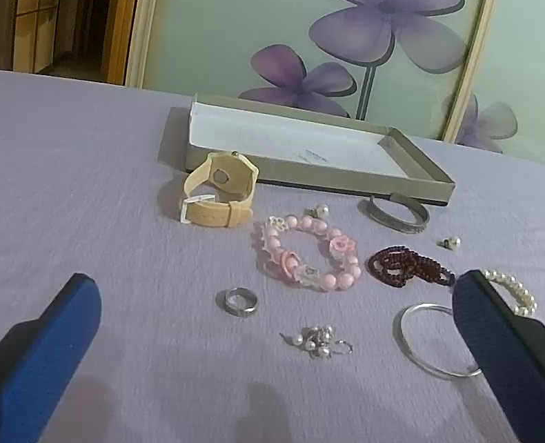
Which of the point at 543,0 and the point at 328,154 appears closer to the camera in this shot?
the point at 328,154

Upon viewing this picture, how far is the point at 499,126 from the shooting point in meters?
1.131

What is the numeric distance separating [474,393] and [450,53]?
38.14 inches

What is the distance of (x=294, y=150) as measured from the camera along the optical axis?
19.81 inches

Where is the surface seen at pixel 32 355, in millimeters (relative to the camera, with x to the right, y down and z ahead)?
(-49, 29, 74)

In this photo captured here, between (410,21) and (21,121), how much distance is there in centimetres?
87.6

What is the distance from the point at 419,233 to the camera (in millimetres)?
387

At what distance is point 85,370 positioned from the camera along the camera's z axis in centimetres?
18.7

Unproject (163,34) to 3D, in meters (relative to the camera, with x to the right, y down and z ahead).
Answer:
(-0.243, -0.405, 0.846)

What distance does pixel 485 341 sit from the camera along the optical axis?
9.2cm

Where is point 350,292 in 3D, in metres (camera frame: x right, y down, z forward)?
(0.054, 0.051, 0.290)

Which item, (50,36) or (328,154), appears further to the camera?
(50,36)

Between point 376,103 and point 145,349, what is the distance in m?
0.932

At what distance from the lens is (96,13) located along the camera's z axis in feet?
11.025

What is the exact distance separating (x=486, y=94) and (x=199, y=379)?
116.1cm

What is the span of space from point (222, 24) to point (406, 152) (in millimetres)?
539

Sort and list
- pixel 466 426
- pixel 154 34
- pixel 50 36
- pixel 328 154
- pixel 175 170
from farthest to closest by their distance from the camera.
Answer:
pixel 50 36, pixel 154 34, pixel 328 154, pixel 175 170, pixel 466 426

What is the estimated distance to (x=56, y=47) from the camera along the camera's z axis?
10.365ft

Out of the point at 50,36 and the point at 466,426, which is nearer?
the point at 466,426

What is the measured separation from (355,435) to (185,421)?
82 millimetres

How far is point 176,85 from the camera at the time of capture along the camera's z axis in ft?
3.001

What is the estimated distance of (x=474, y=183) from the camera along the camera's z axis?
0.551m

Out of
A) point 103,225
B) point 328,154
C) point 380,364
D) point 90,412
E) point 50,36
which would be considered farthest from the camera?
point 50,36
